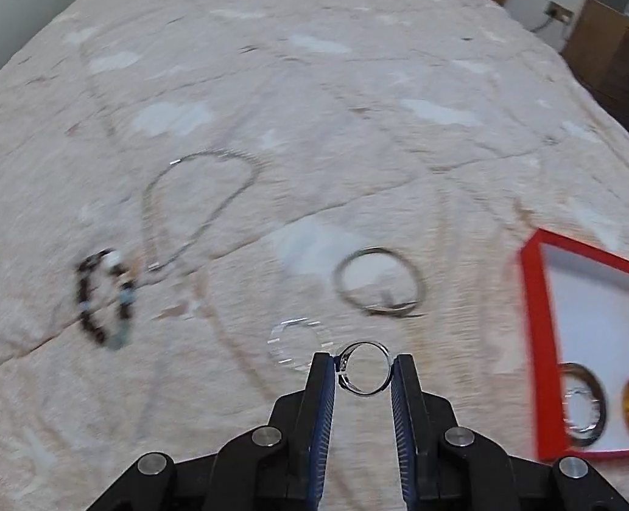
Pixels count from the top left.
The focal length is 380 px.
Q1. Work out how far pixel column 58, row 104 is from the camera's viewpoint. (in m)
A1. 0.415 m

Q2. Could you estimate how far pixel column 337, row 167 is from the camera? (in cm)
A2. 37.1 cm

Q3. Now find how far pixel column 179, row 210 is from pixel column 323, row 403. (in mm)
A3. 261 mm

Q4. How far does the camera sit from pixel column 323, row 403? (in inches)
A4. 3.7 in

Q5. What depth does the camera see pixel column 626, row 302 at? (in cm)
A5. 30.9 cm

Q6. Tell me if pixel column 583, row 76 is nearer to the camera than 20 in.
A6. no

